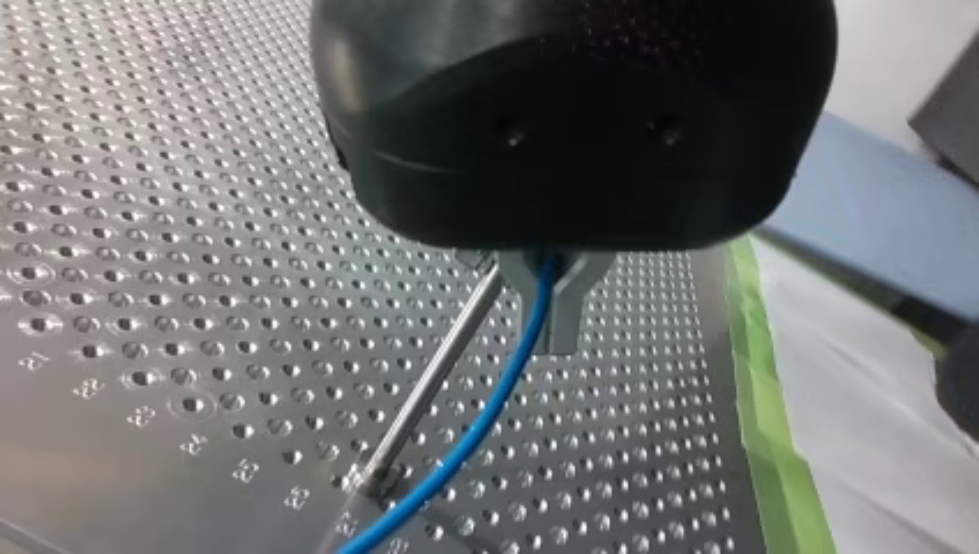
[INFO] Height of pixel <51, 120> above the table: 0 cm.
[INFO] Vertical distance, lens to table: 20 cm.
